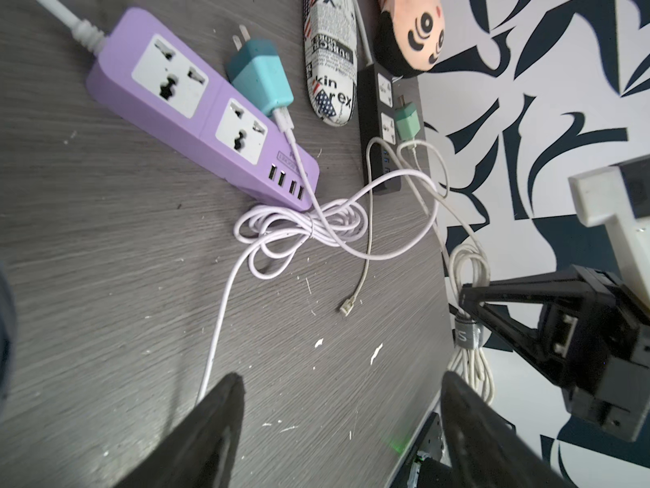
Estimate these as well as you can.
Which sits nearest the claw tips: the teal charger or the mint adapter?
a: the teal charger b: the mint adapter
a
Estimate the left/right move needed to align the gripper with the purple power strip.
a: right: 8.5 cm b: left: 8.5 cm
b
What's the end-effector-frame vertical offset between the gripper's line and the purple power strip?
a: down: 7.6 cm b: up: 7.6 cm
b
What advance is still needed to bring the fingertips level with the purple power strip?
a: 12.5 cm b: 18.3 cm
a
